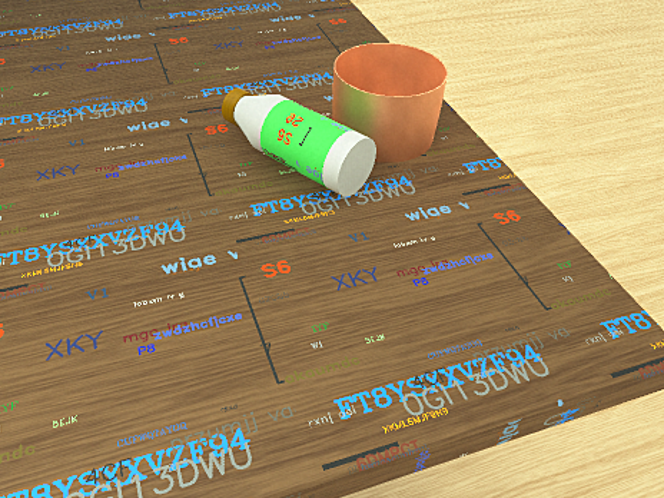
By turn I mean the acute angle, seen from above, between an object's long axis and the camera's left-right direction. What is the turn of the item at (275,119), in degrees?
about 40 deg
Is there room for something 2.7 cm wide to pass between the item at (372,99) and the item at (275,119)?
no
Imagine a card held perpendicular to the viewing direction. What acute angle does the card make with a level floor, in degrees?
about 47 deg
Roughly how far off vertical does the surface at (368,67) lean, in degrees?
about 1 deg
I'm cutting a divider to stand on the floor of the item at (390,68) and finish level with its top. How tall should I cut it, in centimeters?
about 6.0 cm
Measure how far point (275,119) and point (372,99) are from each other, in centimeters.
about 7.8 cm
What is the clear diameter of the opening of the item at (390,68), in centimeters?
about 9.3 cm
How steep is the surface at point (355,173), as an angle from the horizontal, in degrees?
about 90 deg
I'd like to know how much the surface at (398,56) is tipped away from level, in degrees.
about 90 deg
